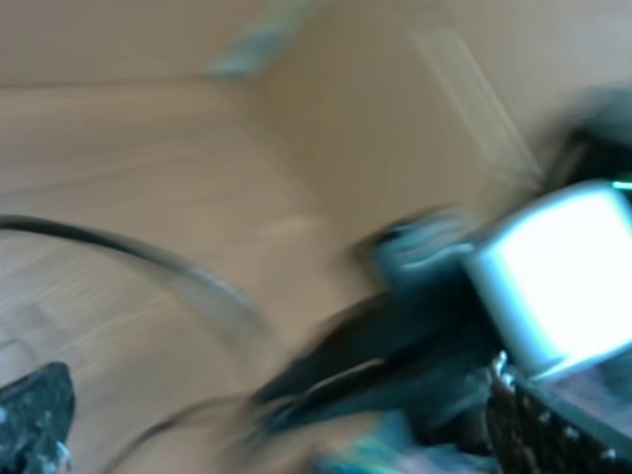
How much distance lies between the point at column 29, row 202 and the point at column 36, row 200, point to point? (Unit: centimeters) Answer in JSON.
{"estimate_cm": 0.9}
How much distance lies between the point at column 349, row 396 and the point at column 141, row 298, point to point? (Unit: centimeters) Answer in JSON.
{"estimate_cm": 53.1}
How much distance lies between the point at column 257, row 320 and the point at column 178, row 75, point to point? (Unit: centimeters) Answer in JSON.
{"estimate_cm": 52.8}
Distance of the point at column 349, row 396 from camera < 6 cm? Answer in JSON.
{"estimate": false}
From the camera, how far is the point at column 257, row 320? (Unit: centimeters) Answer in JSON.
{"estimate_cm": 76.3}
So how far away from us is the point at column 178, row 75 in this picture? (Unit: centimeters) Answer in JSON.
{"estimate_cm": 86.8}
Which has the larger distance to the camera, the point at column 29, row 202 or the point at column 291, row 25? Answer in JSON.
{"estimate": "point at column 291, row 25"}
